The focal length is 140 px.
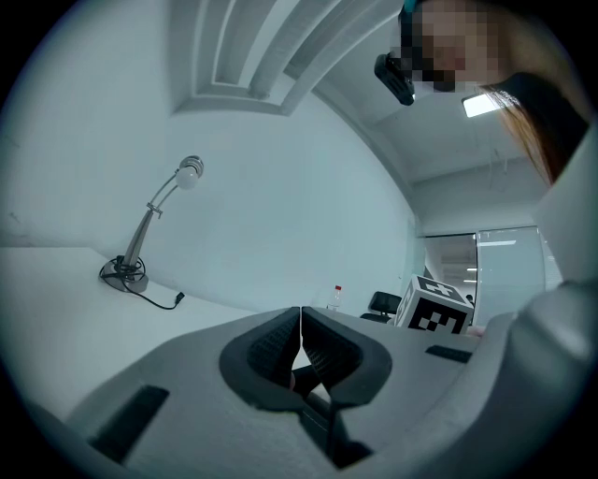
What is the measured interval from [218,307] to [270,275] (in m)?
0.265

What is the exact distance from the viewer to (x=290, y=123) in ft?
2.478

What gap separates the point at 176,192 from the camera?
451 mm

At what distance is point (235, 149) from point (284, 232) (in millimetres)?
480

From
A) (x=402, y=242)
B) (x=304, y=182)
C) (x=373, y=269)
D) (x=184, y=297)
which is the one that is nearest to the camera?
(x=184, y=297)

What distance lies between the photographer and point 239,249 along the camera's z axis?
0.578m

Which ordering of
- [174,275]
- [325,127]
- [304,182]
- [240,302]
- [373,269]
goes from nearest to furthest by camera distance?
[174,275] < [240,302] < [304,182] < [325,127] < [373,269]

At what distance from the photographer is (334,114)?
1017 mm

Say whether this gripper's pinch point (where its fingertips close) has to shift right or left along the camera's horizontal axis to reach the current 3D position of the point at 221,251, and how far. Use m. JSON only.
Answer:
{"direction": "left", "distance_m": 0.329}

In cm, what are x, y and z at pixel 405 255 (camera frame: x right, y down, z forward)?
(138.6, 22.1, 157.6)

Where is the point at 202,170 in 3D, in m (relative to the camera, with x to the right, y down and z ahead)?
(-0.242, -0.170, 0.291)

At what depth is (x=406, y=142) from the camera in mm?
1749

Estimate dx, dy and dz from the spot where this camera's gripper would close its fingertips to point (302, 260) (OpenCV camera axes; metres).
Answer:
(0.007, 0.061, 0.629)

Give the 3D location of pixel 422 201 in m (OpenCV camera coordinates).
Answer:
(2.460, -0.745, 2.238)

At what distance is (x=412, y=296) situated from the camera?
0.109 m

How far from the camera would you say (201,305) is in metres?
0.408

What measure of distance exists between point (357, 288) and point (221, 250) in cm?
93.4

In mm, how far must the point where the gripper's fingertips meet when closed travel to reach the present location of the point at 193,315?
420

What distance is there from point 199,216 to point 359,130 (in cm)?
201.8

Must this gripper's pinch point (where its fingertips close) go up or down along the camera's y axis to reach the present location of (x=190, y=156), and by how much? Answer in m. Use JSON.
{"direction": "up", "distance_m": 0.249}

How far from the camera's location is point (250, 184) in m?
0.618

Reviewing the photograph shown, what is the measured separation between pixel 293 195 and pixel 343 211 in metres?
0.389

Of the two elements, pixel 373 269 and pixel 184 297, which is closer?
pixel 184 297

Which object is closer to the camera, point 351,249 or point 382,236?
point 351,249

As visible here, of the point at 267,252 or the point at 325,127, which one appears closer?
the point at 267,252

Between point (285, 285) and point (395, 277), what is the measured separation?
4.466ft

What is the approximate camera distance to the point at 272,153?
683mm
